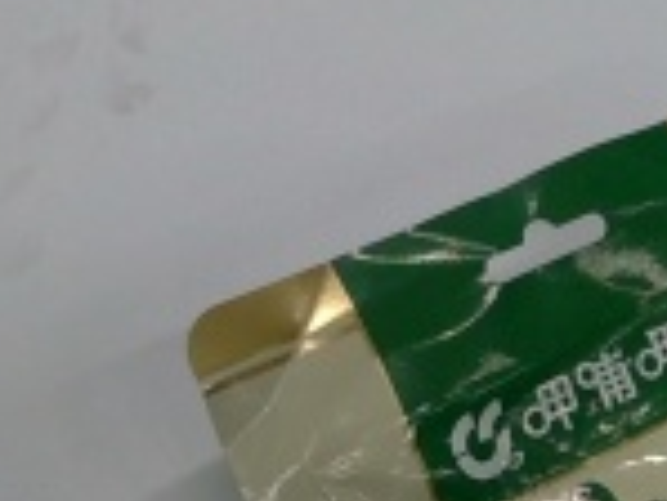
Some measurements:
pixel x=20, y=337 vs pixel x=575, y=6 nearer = pixel x=20, y=337
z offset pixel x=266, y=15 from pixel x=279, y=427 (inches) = 4.2
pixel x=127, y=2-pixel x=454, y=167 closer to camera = pixel x=454, y=167
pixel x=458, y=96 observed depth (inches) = 9.4
